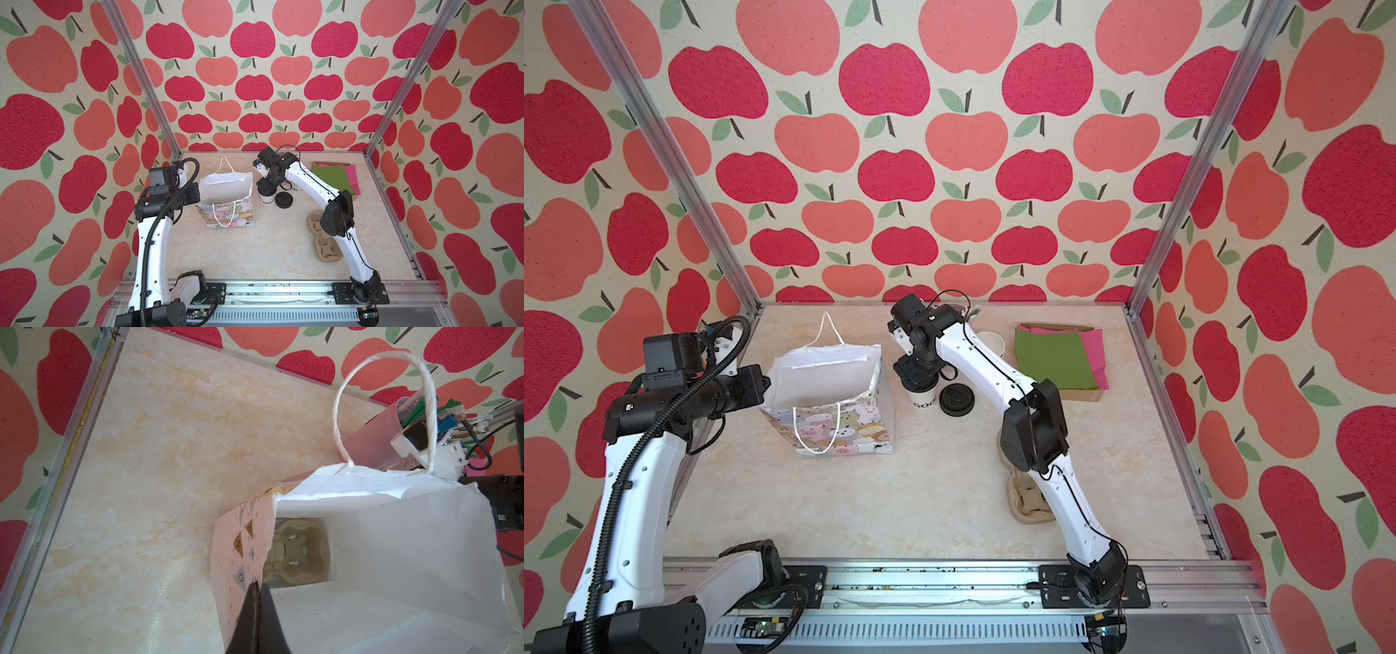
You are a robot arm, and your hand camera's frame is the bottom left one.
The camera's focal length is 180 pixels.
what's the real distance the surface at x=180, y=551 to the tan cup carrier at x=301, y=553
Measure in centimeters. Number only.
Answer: 22.5
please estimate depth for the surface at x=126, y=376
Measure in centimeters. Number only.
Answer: 37.5
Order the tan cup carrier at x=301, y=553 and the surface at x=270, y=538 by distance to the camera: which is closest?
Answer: surface at x=270, y=538
